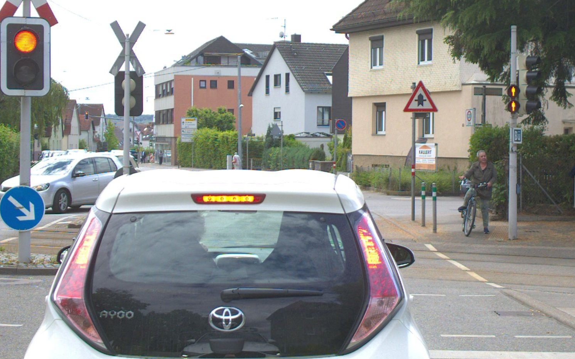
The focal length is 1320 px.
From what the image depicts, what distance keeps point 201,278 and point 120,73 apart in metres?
25.1

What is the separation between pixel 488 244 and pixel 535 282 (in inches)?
239

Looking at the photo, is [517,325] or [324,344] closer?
[324,344]

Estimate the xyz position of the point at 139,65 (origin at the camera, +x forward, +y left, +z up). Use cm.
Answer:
(2962, 333, 255)

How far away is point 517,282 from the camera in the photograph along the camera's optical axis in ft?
60.3

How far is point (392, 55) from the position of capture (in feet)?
184

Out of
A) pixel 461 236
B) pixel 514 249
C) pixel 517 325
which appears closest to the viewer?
pixel 517 325

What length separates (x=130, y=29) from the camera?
2971cm

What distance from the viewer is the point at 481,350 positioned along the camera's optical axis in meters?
11.0

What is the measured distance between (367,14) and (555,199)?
30448 mm

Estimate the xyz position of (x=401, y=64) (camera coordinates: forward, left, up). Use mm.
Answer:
(55211, -4770, 4772)

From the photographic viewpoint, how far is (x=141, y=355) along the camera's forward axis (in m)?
5.00

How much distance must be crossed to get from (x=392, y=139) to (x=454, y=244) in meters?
31.9

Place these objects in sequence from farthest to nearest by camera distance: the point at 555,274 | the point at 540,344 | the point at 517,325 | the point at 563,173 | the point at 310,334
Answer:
the point at 563,173
the point at 555,274
the point at 517,325
the point at 540,344
the point at 310,334

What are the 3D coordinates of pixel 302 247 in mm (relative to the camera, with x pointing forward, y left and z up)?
(5140, -60, -261)

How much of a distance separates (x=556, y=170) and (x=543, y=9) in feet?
26.6

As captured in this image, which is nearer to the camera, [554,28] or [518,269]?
[518,269]

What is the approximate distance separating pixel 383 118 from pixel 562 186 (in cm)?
2870

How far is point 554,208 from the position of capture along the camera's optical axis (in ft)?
96.1

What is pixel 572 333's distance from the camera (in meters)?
12.4

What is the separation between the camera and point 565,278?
1902cm

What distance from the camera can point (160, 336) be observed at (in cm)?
497

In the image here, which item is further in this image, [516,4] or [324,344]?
[516,4]
